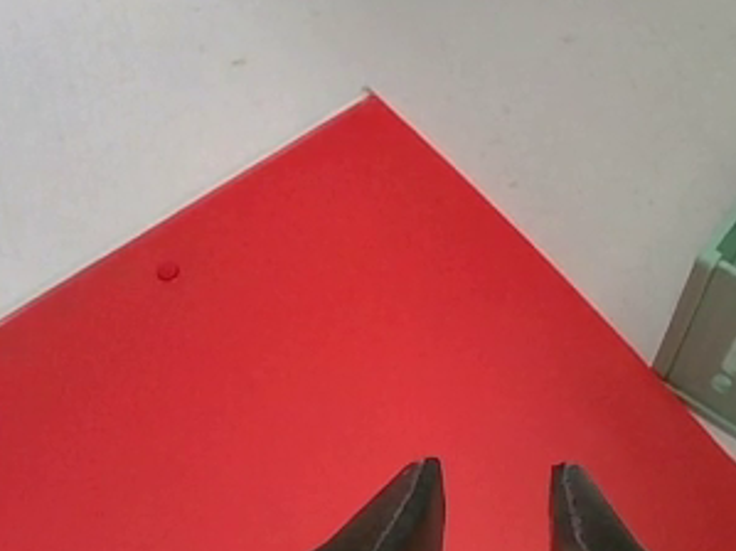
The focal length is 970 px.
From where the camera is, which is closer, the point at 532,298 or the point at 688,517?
the point at 688,517

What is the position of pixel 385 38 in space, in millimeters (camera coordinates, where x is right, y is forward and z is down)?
(10, 463, -108)

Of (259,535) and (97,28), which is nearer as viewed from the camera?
(259,535)

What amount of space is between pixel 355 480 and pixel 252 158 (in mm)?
158

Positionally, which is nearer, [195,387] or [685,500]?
[685,500]

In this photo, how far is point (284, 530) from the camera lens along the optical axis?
33.1 centimetres

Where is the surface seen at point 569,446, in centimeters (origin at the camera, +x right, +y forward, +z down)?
(7.3, 34.0, 6.2)

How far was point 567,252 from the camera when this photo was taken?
0.393m

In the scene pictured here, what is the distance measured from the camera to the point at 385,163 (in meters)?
0.402

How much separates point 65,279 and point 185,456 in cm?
10.0

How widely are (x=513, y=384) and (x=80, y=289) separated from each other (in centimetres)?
16.4

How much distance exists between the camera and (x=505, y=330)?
14.28 inches

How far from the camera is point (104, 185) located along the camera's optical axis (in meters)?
0.428

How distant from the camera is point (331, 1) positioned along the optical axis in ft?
1.568

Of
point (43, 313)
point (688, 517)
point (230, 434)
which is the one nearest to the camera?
point (688, 517)

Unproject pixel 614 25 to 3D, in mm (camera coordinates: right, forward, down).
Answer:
(117, 459, -118)

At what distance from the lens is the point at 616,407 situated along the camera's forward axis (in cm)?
34.6

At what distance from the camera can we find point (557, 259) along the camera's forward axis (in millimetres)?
392

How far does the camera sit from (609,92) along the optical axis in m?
0.437

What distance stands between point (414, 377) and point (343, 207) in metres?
0.078

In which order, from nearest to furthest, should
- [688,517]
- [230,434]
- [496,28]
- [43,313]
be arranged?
[688,517] < [230,434] < [43,313] < [496,28]

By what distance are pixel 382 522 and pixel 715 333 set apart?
8.81 inches

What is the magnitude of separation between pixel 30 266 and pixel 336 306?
0.126m
